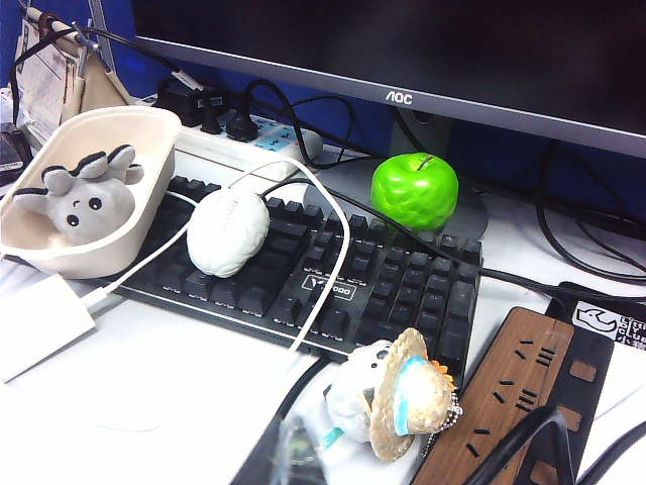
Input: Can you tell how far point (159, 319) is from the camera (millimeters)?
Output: Estimated at 364 mm.
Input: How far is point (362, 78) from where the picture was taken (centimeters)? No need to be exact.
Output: Depth: 41 cm.
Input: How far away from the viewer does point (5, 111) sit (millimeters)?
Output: It's about 544 mm away.
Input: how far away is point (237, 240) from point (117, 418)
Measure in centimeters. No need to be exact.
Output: The distance is about 14 cm.
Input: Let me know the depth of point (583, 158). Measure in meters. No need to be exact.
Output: I'd estimate 0.51 m.
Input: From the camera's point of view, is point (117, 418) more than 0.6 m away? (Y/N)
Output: N
